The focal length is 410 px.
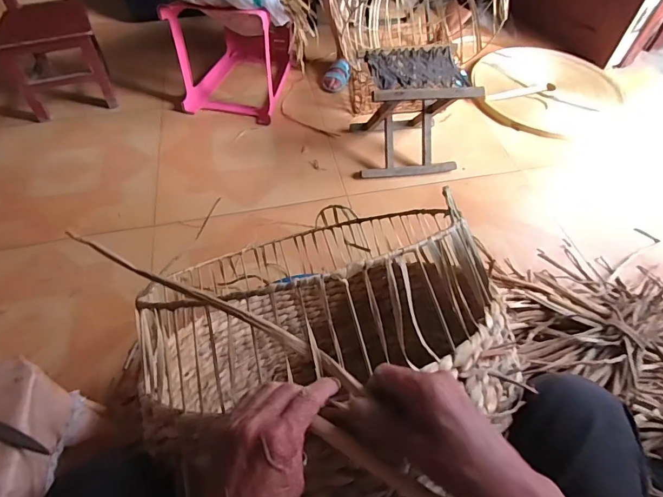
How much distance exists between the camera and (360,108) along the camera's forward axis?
148.6 centimetres

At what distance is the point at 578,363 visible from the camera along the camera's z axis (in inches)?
34.01

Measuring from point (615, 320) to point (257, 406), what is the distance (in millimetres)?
844

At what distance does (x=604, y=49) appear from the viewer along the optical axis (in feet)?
5.611

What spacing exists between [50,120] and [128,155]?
35.8cm

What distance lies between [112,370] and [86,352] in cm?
8.1

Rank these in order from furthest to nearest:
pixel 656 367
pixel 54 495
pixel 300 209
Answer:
pixel 300 209
pixel 656 367
pixel 54 495

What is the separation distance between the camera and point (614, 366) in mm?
857

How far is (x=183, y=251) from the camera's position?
1128 millimetres

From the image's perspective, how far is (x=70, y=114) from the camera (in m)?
1.438

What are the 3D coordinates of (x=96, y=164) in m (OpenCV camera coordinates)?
(-0.796, -0.287, 1.323)

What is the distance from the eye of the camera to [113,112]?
4.790ft

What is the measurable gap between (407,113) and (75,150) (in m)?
1.179

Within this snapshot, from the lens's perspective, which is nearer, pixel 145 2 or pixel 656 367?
pixel 656 367

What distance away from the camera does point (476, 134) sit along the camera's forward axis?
4.822ft

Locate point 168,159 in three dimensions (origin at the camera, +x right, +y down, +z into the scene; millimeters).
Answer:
(-559, -306, 1352)

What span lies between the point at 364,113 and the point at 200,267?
0.968 meters

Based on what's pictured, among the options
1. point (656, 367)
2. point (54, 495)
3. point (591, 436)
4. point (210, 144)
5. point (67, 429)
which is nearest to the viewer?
point (54, 495)

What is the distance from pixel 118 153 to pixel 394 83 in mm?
959

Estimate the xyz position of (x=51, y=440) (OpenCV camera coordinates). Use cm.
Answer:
(-36.5, 24.8, 53.2)

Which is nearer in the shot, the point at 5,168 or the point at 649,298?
the point at 649,298

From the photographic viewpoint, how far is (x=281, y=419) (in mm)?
342

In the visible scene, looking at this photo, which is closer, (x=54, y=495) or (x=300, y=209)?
(x=54, y=495)
